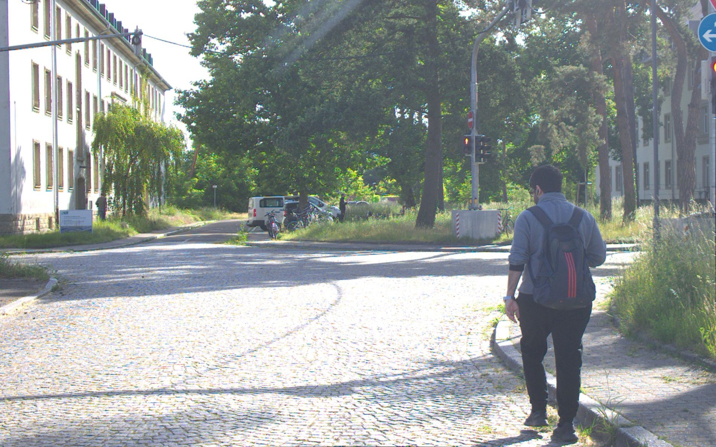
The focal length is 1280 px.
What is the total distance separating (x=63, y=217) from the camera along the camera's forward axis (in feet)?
197

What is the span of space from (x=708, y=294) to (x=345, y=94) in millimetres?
36105

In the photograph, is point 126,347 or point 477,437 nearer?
point 477,437

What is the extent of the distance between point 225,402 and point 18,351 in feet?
14.8

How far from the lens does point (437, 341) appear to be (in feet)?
46.8

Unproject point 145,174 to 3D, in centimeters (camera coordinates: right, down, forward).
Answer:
(-1158, -247, 7063)

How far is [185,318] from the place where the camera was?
16.6 meters

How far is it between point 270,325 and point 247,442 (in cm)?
739

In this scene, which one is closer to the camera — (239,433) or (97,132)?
(239,433)

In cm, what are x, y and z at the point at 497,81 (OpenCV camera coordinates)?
(483, -464, 4344)

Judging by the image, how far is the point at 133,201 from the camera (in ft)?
236

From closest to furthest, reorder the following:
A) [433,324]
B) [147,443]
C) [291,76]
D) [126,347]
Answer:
[147,443]
[126,347]
[433,324]
[291,76]

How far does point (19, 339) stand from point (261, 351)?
3534 millimetres

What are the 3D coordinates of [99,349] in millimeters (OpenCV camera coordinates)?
(-2688, 1360, 13400)

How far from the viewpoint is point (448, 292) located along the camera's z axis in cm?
2065

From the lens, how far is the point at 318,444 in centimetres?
802

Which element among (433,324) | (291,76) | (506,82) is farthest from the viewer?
(291,76)

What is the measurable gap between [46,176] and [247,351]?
44994 mm

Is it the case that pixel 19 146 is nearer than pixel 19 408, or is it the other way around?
pixel 19 408

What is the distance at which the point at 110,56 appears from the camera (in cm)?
7569

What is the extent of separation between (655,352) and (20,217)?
42805 mm

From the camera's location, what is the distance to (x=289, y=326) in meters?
15.3

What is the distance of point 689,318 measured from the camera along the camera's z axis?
40.2 feet
